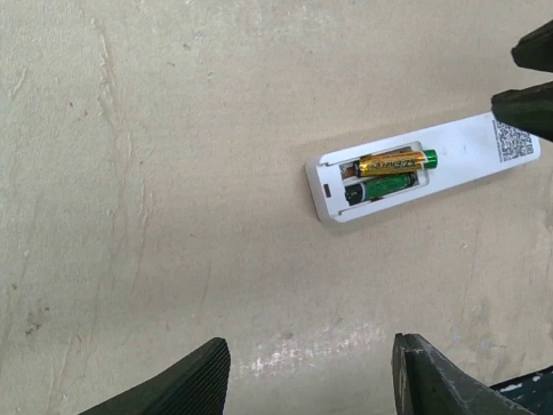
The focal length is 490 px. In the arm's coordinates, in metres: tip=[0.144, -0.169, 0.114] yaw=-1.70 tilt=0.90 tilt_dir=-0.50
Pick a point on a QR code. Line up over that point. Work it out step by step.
QR code: pixel (515, 148)
Spot straight below the gripper: (233, 304)
Offset right in the image ≈ 0.164 m
Offset up in the image ≈ 0.091 m
Image right, in the arm's axes = (cos(yaw), sin(yaw)) = (cos(-1.70), sin(-1.70)) = (-0.129, -0.992)
Image up, in the arm's axes = (-sin(yaw), cos(yaw)) = (0.992, -0.129)
Move = offset right × image right + offset up × image up = 0.164 × (-0.129, -0.992) + 0.091 × (0.992, -0.129) = (0.069, -0.174) m
Goal = tip + move = (0.144, -0.169) + (0.069, -0.174) = (0.213, -0.343) m
Distance to move = √(0.069² + (-0.174)²) = 0.187 m
Lined up already (within 0.02 m)? 0.187 ≥ 0.02, so no
